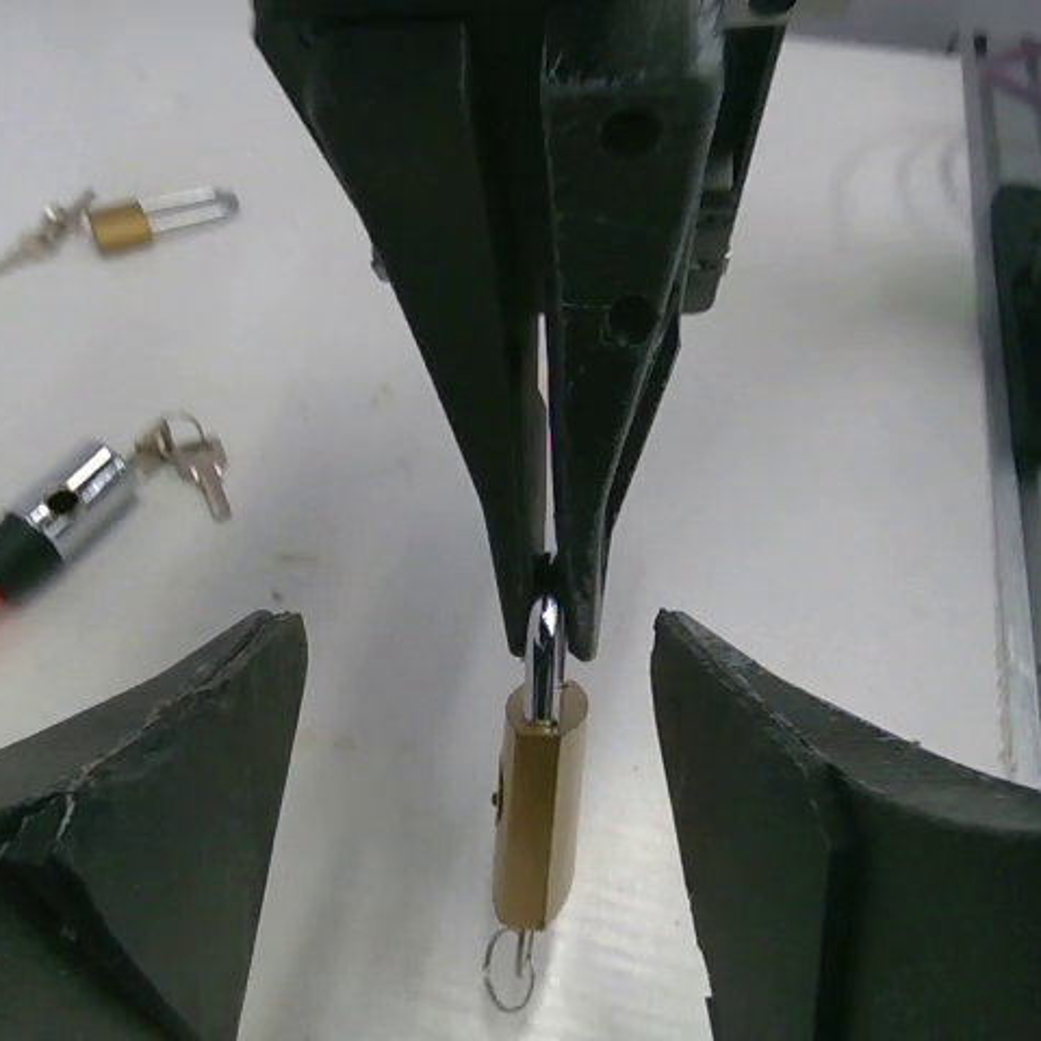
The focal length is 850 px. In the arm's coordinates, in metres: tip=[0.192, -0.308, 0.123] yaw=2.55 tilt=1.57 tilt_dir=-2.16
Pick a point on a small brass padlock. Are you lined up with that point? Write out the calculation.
Small brass padlock: pixel (538, 807)
Going straight down, the gripper lands at: (484, 851)
Offset right in the image ≈ 0.012 m
Offset up in the image ≈ -0.017 m (as if seen from straight overhead; perspective puts the point's pixel above the landing spot)
Image right, in the arm's axes = (cos(yaw), sin(yaw)) = (cos(2.55), sin(2.55)) = (-0.830, 0.558)
Image up, in the arm's axes = (-sin(yaw), cos(yaw)) = (-0.558, -0.830)
Move = offset right × image right + offset up × image up = 0.012 × (-0.830, 0.558) + (-0.017) × (-0.558, -0.830) = (0.000, 0.021) m
Target = tip + move = (0.192, -0.308) + (0.000, 0.021) = (0.192, -0.287) m
Length of the move = √(0.000² + 0.021²) = 0.021 m
Lined up (within 0.02 m)? 0.021 ≥ 0.02, so no
